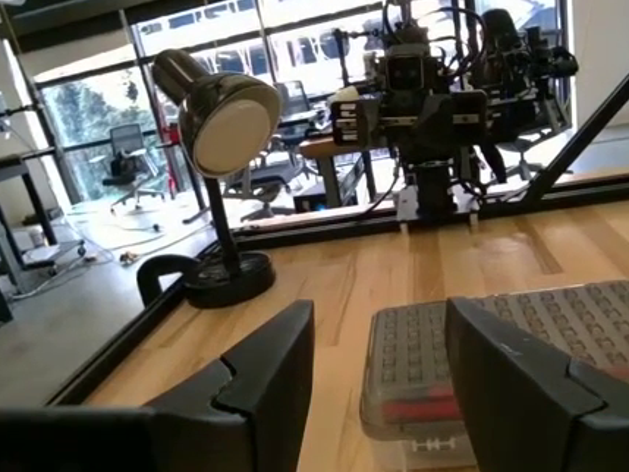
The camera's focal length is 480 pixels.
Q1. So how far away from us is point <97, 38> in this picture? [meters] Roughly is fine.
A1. around 4.3 meters

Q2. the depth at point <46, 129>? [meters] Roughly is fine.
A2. around 4.3 meters

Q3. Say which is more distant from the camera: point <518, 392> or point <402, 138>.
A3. point <402, 138>

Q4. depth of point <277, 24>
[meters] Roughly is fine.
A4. around 3.9 meters

